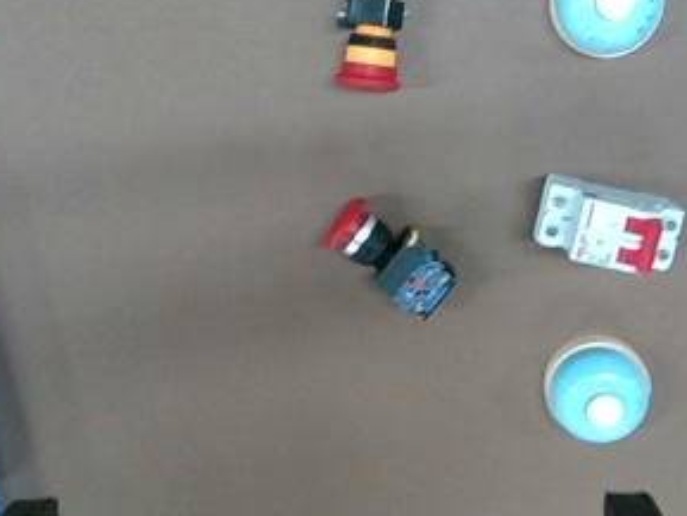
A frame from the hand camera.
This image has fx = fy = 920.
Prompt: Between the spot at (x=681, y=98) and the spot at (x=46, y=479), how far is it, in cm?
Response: 48.6 cm

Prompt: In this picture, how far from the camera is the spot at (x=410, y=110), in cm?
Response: 55.6 cm

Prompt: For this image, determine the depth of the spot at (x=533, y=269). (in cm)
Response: 57.2 cm

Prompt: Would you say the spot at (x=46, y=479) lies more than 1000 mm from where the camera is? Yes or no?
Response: No

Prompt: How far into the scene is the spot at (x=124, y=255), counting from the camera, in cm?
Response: 60.2 cm

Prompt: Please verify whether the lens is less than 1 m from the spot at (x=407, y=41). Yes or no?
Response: Yes

